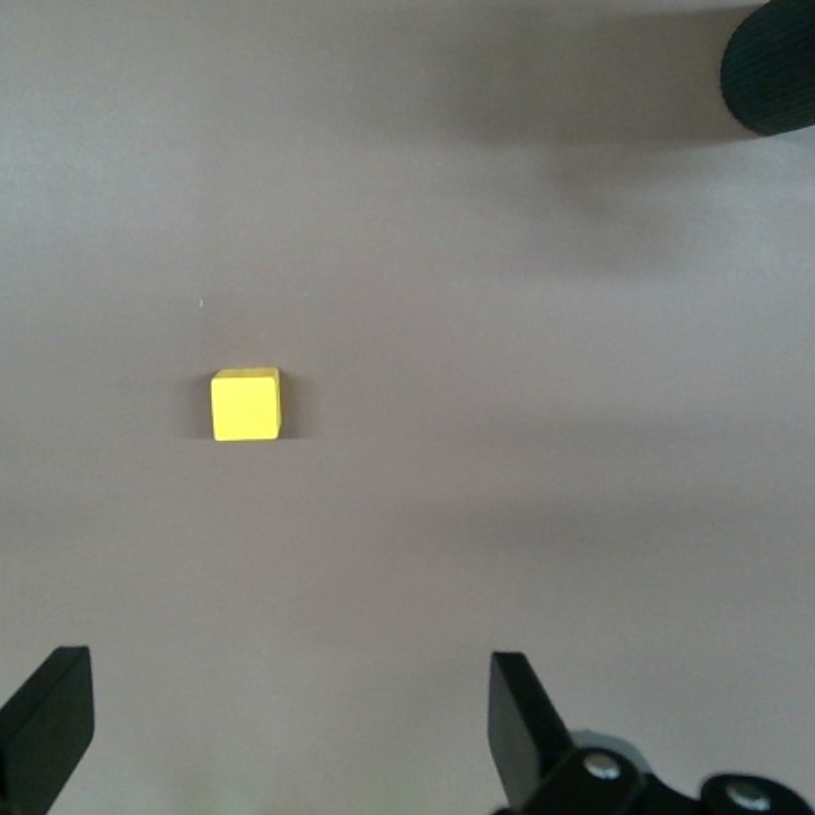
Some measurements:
[request] How much more forward travel do the fingers need to be level with the yellow block at (242, 392)?
[reply] Approx. 35.9cm.
[request] In this picture, the yellow block at (242, 392) is left of the gripper or right?
[reply] Left.
[request] vertical offset, wrist-cam image, gripper line to the yellow block at (242, 392)
[reply] Up by 4.1cm.
